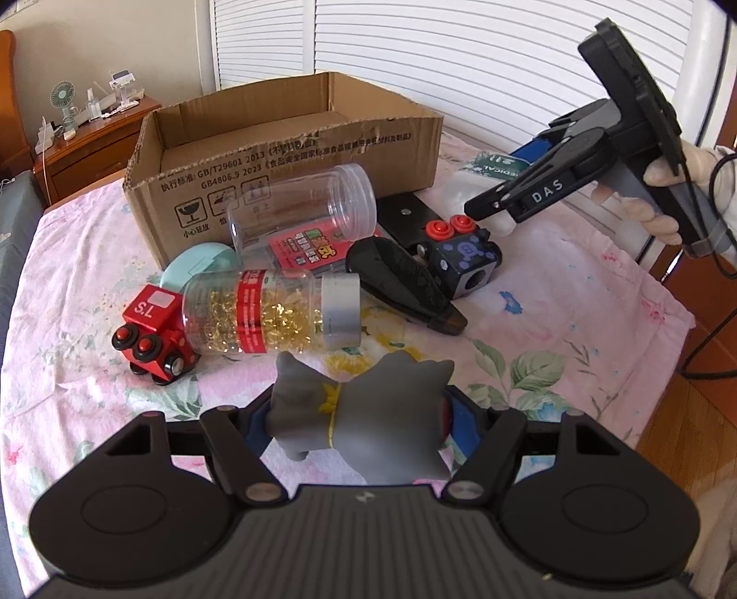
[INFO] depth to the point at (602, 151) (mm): 150
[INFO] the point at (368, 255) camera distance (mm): 214
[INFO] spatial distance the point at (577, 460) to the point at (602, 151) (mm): 180
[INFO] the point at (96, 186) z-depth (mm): 329
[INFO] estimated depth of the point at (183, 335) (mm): 167
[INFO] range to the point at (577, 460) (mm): 62
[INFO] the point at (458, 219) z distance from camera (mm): 234
